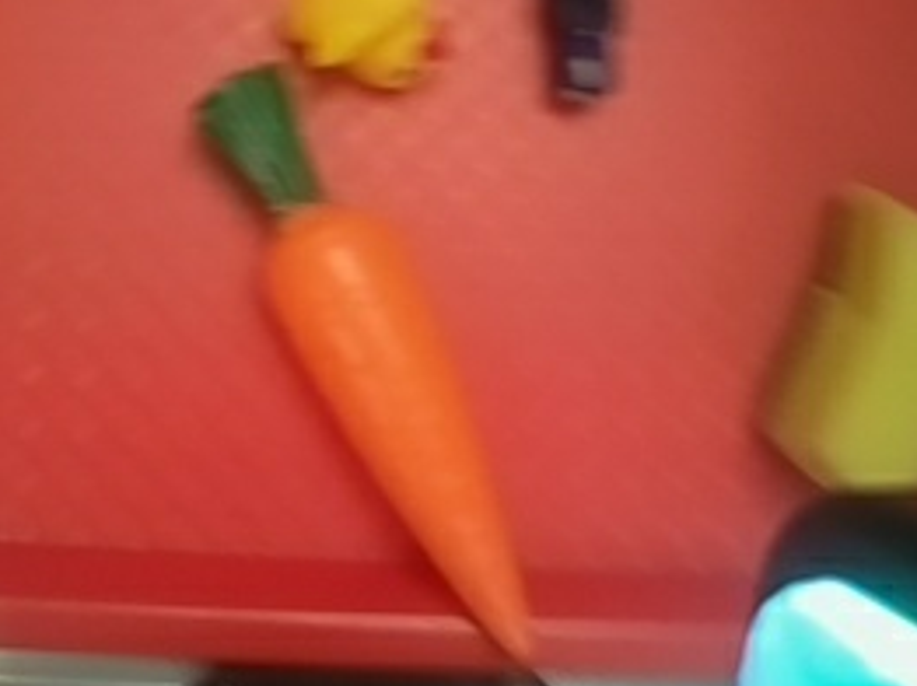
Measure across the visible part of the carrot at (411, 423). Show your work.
True span ≈ 12.9 cm
Opposite edges: (239, 79), (527, 655)
Span in the image = sqrt((527 - 239)^2 + (655 - 79)^2) = 644 px
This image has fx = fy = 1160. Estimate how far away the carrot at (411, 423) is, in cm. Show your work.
Depth = focal length * true span / span in the image = 1160 * 12.9 / 644 = 23.2 cm
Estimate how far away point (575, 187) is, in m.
0.252
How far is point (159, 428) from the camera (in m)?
0.243
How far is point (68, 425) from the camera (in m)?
0.243
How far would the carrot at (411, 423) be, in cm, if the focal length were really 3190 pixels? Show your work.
Depth = focal length * true span / span in the image = 3190 * 12.9 / 644 = 63.9 cm
